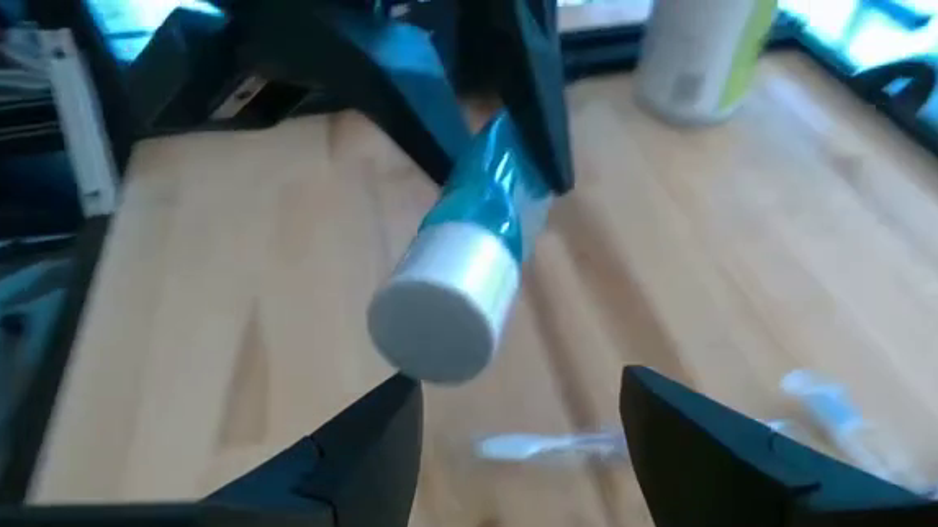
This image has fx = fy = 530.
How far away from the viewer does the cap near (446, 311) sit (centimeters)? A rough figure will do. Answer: 8 centimeters.
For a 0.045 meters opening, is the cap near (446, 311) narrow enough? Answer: Yes.
